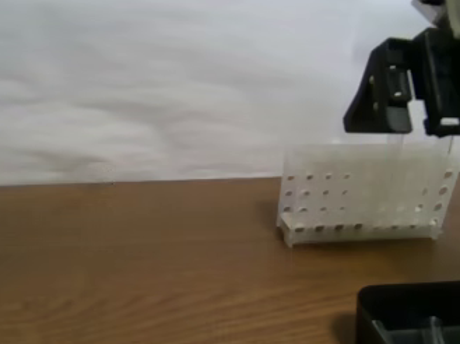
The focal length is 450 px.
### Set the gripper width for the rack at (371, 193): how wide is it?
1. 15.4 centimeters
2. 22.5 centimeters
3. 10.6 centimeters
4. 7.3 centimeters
3

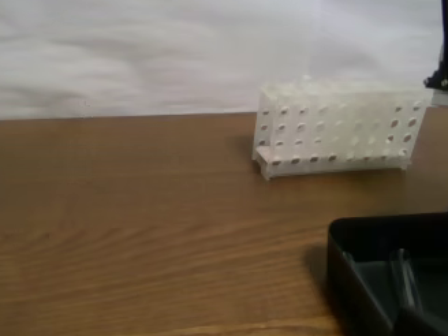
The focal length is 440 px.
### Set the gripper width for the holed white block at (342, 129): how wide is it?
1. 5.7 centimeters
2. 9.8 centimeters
2

